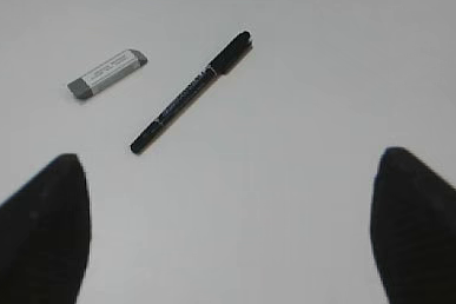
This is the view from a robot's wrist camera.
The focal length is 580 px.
Centering the tool tip on the small white-grey waste paper at pixel column 127, row 61 calls for a sideways translation of 0.078 m to the left.
The separation between the fingertips and the black pen at pixel column 235, row 50 measures 0.346 m.
For the fingertips to be even with the small white-grey waste paper at pixel column 127, row 61, the arm must advance 0.322 m.
